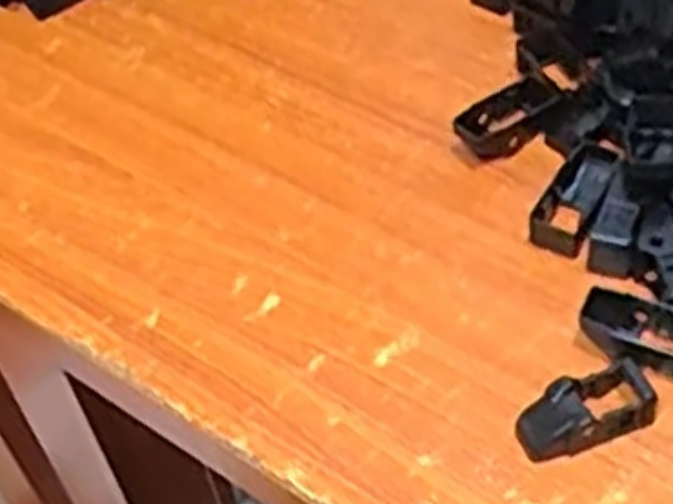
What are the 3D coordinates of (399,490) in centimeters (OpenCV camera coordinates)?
(2.3, 8.7, 43.2)

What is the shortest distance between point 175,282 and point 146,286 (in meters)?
0.013

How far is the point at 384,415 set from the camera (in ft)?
1.493

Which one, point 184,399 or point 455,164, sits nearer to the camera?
point 184,399

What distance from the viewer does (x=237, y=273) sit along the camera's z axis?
509 mm

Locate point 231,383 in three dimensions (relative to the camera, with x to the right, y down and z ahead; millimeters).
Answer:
(-41, 52, 471)

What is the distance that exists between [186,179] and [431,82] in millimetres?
126

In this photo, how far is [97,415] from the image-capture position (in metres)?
0.702

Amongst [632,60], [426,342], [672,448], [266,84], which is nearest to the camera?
[672,448]

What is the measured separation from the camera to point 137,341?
0.495 meters

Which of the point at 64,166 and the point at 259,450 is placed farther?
the point at 64,166

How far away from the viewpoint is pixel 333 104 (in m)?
0.577

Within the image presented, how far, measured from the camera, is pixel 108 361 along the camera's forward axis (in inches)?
19.25

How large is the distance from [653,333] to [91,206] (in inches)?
9.93

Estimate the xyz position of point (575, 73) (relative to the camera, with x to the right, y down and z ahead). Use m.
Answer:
(0.114, -0.085, 0.570)

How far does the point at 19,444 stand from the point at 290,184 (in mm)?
446

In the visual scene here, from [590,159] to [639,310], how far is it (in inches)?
3.46

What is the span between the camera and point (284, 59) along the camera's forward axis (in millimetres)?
607

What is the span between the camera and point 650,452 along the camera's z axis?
43.1 centimetres

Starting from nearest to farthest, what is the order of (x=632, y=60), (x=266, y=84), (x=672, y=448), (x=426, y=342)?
(x=672, y=448) < (x=426, y=342) < (x=632, y=60) < (x=266, y=84)

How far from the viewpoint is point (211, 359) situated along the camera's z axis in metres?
0.482

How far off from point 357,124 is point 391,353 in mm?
138
